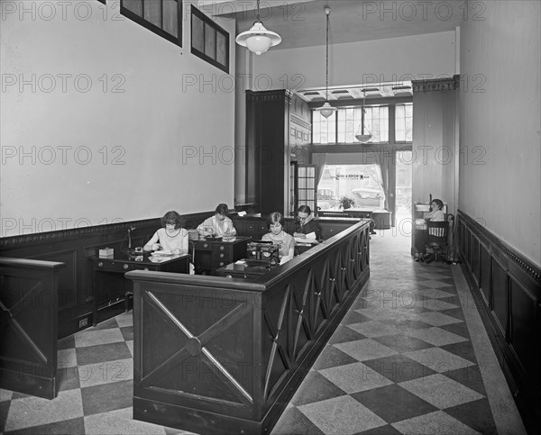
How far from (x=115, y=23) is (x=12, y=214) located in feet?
9.60

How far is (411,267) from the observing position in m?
9.41

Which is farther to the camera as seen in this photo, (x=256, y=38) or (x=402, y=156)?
(x=402, y=156)

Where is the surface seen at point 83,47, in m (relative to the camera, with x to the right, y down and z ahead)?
(-2.20, -2.00, 5.52)

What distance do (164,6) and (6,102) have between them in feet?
11.9

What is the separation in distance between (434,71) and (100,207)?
819 centimetres

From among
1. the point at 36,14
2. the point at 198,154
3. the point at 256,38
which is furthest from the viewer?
the point at 198,154

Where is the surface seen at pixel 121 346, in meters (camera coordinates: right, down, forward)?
(-1.54, 1.33, 4.85)

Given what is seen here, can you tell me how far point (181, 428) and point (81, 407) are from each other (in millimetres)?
869

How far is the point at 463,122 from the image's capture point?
9.10 meters

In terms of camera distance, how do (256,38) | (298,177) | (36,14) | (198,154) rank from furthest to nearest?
(298,177)
(198,154)
(256,38)
(36,14)

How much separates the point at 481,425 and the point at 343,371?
1247 millimetres

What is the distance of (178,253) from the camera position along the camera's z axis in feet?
18.6

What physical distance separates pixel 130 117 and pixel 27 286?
3.38m

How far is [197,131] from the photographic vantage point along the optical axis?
8422mm

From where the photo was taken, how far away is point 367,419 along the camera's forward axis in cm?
330

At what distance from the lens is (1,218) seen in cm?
453

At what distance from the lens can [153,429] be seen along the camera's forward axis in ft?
10.3

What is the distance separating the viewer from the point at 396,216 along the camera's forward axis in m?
17.1

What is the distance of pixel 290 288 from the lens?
3572mm

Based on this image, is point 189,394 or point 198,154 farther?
point 198,154

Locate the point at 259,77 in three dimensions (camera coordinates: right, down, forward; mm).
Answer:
(-285, -3560, 11898)

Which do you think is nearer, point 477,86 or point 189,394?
point 189,394
